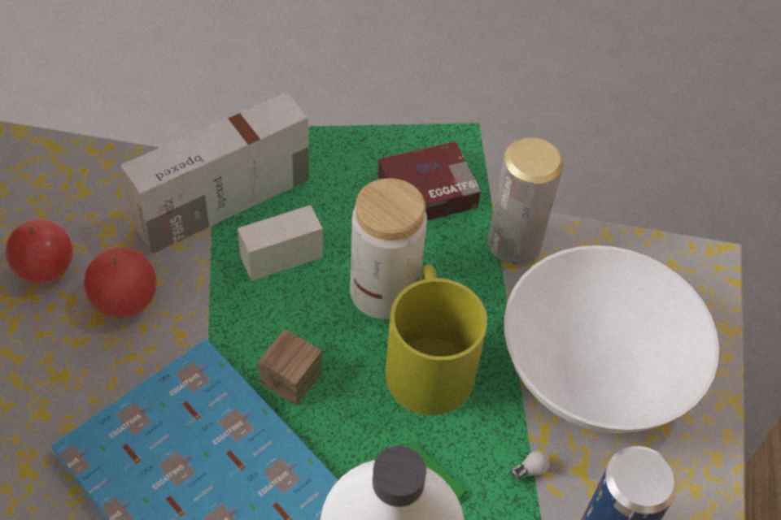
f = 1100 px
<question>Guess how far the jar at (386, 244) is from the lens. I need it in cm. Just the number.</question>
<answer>93.6</answer>
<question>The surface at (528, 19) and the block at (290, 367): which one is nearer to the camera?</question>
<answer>block at (290, 367)</answer>
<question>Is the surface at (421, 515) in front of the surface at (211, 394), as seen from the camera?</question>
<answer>Yep.</answer>
